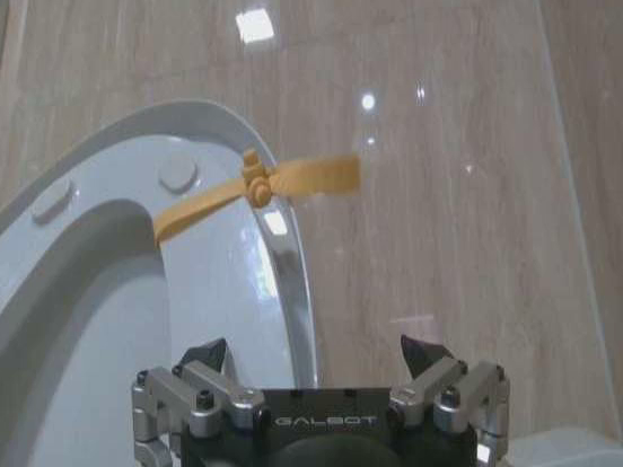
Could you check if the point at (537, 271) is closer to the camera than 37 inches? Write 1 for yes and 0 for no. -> 1
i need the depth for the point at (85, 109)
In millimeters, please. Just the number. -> 668
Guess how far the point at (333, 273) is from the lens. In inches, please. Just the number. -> 20
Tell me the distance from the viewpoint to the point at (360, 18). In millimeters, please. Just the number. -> 598
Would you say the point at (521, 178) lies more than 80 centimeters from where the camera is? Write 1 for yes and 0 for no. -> 0
